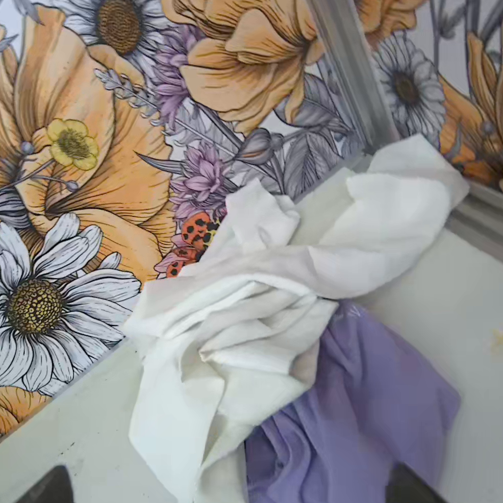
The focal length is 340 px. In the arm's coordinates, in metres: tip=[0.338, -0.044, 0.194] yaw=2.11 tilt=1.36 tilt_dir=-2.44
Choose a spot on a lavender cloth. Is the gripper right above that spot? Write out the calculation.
Lavender cloth: pixel (358, 413)
Spot straight below the gripper: below the image
Gap right in the image ≈ 0.008 m
Gap up in the image ≈ 0.082 m
Image right, in the arm's axes = (cos(yaw), sin(yaw)) = (cos(2.11), sin(2.11)) = (-0.513, 0.858)
Image up, in the arm's axes = (-sin(yaw), cos(yaw)) = (-0.858, -0.513)
Move = gap right × image right + gap up × image up = 0.008 × (-0.513, 0.858) + 0.082 × (-0.858, -0.513) = (-0.074, -0.035) m
Goal = tip + move = (0.338, -0.044) + (-0.074, -0.035) = (0.264, -0.079) m
Length of the move = √((-0.074)² + (-0.035)²) = 0.082 m
Lined up (within 0.02 m)? 0.082 ≥ 0.02, so no
